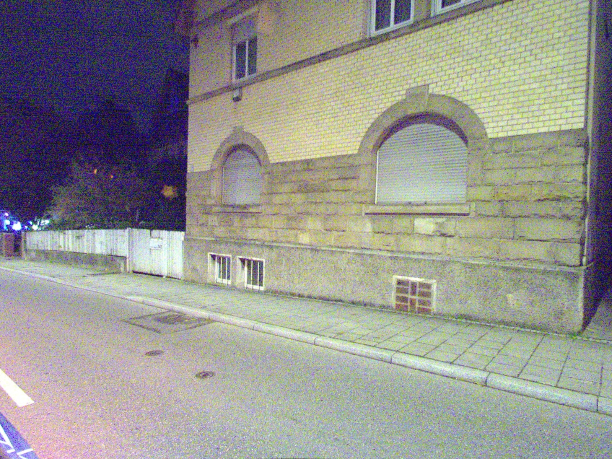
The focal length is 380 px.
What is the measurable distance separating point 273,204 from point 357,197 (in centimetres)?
222

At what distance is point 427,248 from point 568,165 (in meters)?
2.21

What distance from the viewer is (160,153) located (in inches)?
1534

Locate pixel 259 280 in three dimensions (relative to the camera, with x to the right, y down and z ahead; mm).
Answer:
(-1180, 1234, 9558)

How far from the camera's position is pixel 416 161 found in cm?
670

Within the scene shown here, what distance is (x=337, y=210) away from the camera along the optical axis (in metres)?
7.49

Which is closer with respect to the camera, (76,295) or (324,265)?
(324,265)

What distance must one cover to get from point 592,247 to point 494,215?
125cm

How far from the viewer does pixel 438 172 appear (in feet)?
21.1

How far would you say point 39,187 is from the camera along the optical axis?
27507mm

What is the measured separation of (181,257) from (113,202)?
26.3ft

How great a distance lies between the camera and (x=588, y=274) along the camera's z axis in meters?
4.95

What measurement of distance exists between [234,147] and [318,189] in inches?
123

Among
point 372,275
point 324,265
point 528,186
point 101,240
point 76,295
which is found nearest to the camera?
point 528,186

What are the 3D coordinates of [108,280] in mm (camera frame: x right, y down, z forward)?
(-6097, 1518, 11626)

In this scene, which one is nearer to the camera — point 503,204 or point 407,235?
point 503,204

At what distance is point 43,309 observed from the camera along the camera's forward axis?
7.40m

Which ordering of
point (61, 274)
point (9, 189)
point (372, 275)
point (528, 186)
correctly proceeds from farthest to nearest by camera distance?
point (9, 189)
point (61, 274)
point (372, 275)
point (528, 186)

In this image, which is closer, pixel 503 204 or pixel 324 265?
pixel 503 204

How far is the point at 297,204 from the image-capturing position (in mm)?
8188

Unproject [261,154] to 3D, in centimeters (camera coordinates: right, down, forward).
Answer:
(-105, -170, 888)

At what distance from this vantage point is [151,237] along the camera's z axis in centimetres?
1228

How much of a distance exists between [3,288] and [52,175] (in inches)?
801
